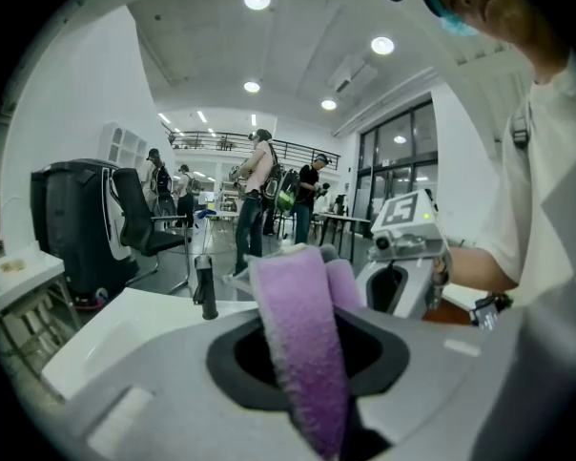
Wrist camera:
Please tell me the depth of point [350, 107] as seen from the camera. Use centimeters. 448 cm
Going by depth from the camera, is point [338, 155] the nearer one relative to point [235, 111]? no
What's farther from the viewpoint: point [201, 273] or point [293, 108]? point [293, 108]
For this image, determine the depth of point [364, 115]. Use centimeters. 406 cm
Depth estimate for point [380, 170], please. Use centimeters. 418 cm
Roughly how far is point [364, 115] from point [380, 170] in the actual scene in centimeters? 221 cm
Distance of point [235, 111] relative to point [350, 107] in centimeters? 477 cm
